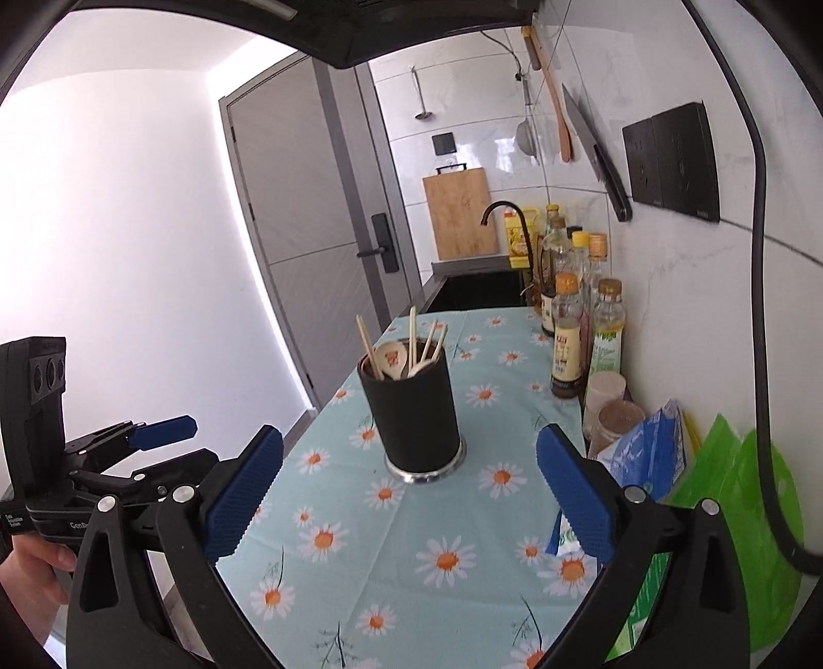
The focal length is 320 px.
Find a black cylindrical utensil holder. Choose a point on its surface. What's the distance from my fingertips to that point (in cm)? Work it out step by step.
Where the fingertips would meet: at (410, 429), depth ≈ 12.9 cm
Black cylindrical utensil holder: at (412, 412), depth ≈ 35.2 cm
Ahead = object depth − fingertip depth = 35.2 − 12.9 = 22.3 cm
Right of the fingertips ≈ 0.4 cm
Down from the fingertips ≈ 4.3 cm
Straight-line distance = √(ahead² + right² + down²) = √(22.3² + 0.4² + 4.3²) = 22.7 cm
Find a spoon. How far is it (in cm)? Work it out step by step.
Position in the image: (392, 356)
Edge pixels: (377, 364), (407, 357)
Apparent span = √((407 − 377)² + (364 − 357)²) = 31 px
Physical span ≈ 4.1 cm
Distance from the camera = focal length × physical span ÷ apparent span = 320 × 4.1 ÷ 31 = 42.3 cm
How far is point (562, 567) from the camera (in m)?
0.233
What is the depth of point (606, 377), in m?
0.348
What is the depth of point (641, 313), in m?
0.317
